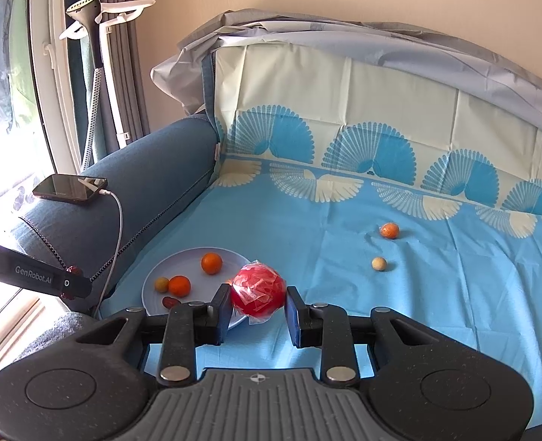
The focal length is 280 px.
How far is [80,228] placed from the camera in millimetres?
396

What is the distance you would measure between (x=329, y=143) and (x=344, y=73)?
20.8 cm

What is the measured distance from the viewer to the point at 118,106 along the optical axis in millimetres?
841

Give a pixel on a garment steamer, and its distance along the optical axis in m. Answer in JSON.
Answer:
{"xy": [85, 15], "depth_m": 0.566}

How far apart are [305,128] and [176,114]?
0.633 meters

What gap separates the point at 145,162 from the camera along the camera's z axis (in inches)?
22.89

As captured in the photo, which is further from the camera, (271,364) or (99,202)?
(99,202)

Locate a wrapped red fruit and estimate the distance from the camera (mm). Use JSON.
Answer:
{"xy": [258, 291], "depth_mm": 127}

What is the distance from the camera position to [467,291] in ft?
1.451

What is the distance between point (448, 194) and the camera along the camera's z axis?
0.720 metres

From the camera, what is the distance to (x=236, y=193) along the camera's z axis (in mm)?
749

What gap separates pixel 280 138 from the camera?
2.627 feet

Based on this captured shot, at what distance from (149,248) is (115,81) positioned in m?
0.679

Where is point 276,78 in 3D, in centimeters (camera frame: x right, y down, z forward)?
(1.8, -40.8, 73.8)

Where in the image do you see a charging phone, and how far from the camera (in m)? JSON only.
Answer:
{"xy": [70, 187], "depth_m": 0.432}

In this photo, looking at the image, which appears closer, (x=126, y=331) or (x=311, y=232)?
(x=126, y=331)

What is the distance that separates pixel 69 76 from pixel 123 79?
235 millimetres

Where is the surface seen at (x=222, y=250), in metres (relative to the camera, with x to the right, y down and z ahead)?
(-0.090, 0.056, 0.520)

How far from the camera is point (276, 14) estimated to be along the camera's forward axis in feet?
2.254

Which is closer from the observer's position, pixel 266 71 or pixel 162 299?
pixel 162 299

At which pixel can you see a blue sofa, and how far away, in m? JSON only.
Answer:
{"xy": [156, 170], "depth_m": 0.596}
